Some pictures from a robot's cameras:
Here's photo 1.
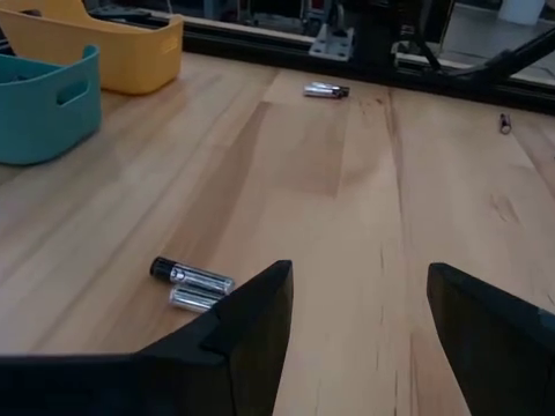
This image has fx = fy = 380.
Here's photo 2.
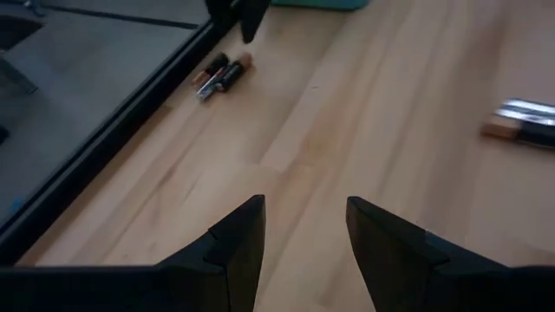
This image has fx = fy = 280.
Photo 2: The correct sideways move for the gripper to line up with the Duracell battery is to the right.
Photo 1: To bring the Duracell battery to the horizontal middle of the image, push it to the right.
